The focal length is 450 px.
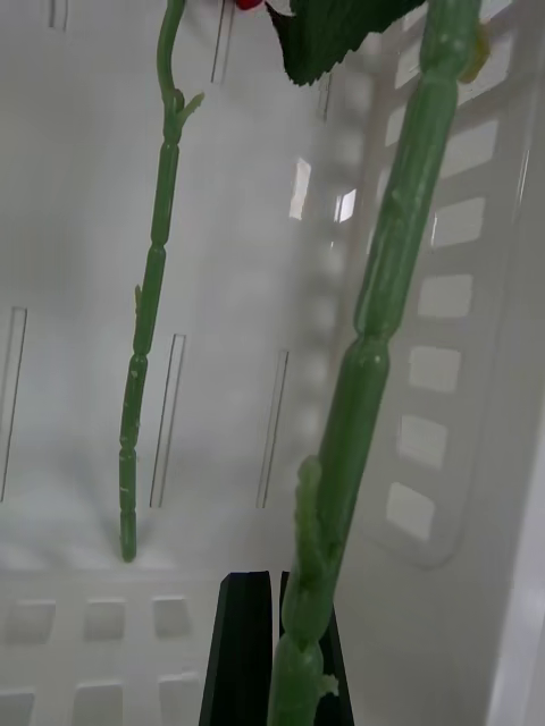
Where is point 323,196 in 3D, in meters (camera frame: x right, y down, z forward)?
(0.025, -0.076, 0.200)

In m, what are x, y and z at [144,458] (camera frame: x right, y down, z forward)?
(-0.051, 0.040, 0.187)

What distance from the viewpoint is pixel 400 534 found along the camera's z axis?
15.9cm

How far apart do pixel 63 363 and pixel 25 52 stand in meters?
0.11

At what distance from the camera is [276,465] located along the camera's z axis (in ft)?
0.67

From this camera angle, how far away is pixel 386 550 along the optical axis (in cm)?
16.4

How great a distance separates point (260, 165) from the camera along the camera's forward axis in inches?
7.49

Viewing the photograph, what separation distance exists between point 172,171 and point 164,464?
0.397 ft

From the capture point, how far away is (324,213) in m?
0.20

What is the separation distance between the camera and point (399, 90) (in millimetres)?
191

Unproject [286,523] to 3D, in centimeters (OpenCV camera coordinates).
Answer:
(0.9, 7.5, 21.0)

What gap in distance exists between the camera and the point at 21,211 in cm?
16.4

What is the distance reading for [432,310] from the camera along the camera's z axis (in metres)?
0.16

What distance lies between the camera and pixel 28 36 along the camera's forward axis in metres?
0.16

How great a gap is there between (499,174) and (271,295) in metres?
0.10

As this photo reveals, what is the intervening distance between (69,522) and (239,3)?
22.0 cm

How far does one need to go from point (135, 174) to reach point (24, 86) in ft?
0.15

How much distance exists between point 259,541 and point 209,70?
8.06 inches
